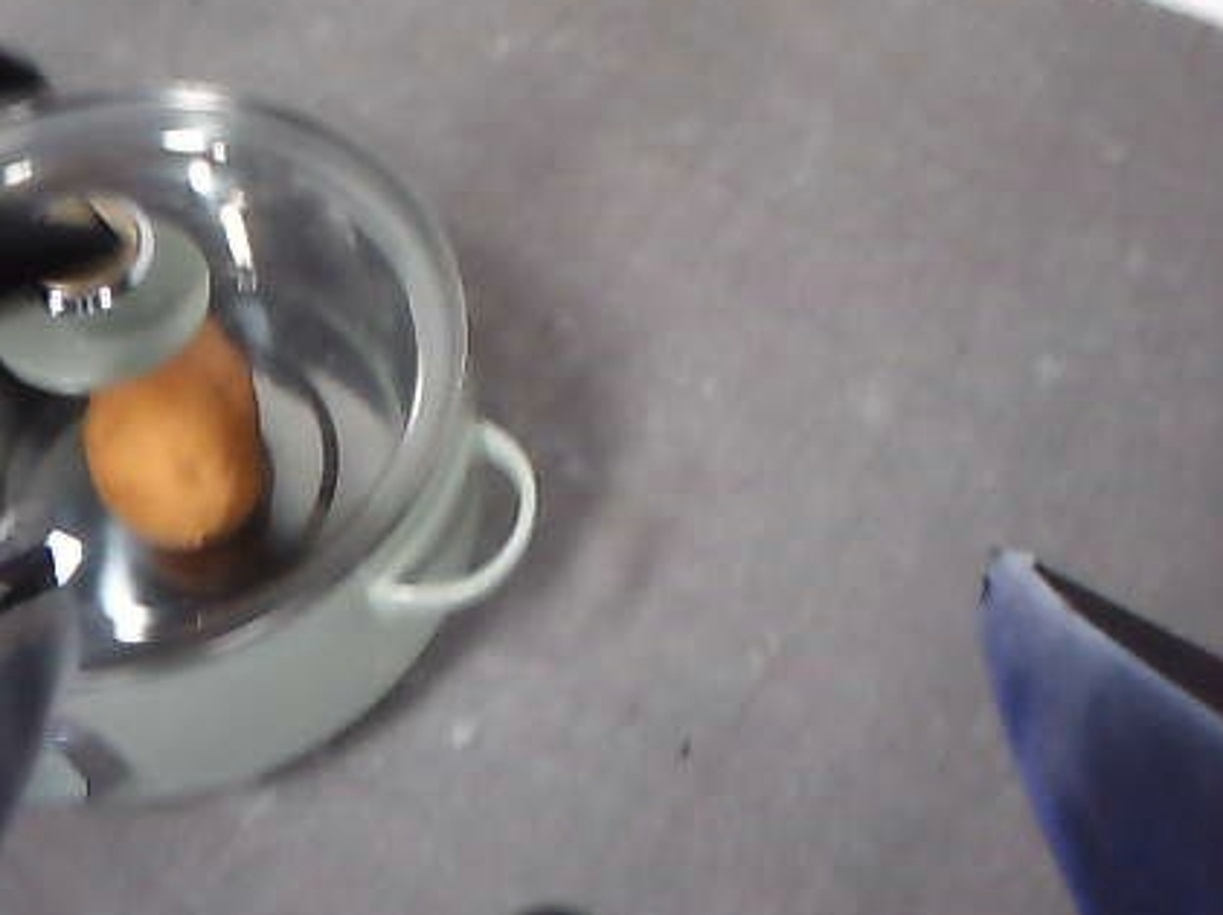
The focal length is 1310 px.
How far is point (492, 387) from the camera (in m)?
0.602
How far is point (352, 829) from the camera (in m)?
0.493
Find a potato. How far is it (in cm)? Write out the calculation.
Position in the image: (181, 451)
Endpoints: (104, 506), (256, 403)
Size in the image = √((256 - 104)² + (506 - 403)²) = 184 px
Actual size ≈ 6.5 cm
Distance = focal length × actual size / size in the image = 1310 × 6.5 / 184 = 46.3 cm
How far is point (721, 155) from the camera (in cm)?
68.2
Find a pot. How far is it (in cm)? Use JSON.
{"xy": [367, 652], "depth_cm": 45.0}
